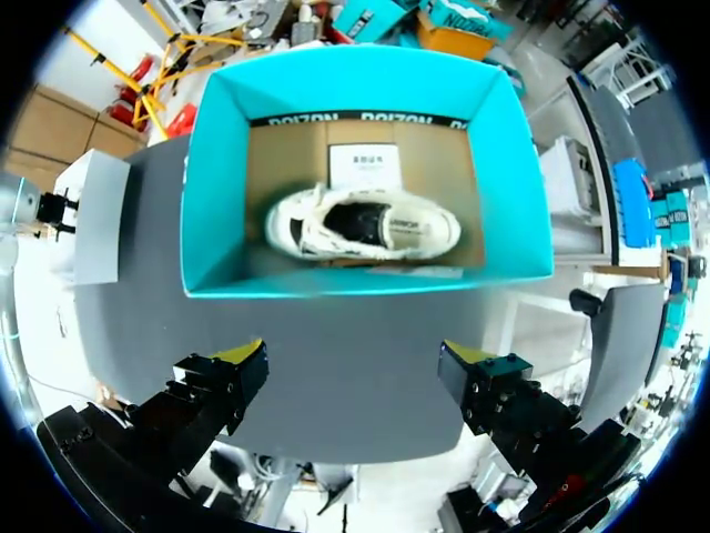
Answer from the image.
> From the camera, how far is the white shoe @ (305, 228) (inches)?
10.8
> How far off is the teal cardboard shoebox @ (212, 189) from whoever took this picture (inches)?
9.6
> Judging from the image, how far is the white shoe @ (305, 228) from the dark table @ (366, 401) (inches)?
11.7
> Say which is more distant from the camera: the dark table @ (366, 401) or pixel (352, 249).
dark table @ (366, 401)
> what depth is pixel (476, 343) at
Measure in inches.
13.8
> Let me know the depth of pixel (367, 321). Measure in inches.
13.7
> What distance separates pixel (220, 118) from the camera (inches)?
9.2
> how far between the teal cardboard shoebox @ (212, 189) and pixel (220, 118)
Measure in inches.
4.1
